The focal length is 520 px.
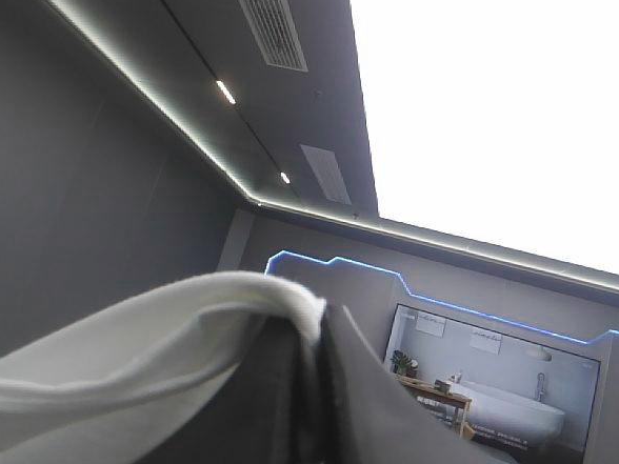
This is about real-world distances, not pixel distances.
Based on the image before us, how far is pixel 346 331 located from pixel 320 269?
679.5 centimetres

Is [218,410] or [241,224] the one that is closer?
[218,410]

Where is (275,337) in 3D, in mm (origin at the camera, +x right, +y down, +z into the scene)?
(-7, 20, 101)

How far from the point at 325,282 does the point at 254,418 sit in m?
6.744

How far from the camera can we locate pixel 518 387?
590.0cm

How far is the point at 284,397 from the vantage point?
82mm

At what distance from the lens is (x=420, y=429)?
7.3 centimetres

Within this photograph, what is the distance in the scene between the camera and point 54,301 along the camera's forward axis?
3.672 m

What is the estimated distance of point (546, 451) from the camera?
5.601 meters

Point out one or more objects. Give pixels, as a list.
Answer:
- T-shirt (153, 345)

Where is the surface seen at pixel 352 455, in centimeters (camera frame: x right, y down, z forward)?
(0.5, 2.7, 6.6)

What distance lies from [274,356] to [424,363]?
6.357 m

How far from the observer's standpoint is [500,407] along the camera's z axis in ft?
19.131

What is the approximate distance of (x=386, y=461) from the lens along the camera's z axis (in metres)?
0.064

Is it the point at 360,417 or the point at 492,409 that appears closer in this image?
the point at 360,417

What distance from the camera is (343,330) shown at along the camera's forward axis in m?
0.103

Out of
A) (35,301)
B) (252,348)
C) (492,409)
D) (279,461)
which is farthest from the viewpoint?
(492,409)

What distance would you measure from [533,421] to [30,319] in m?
5.004
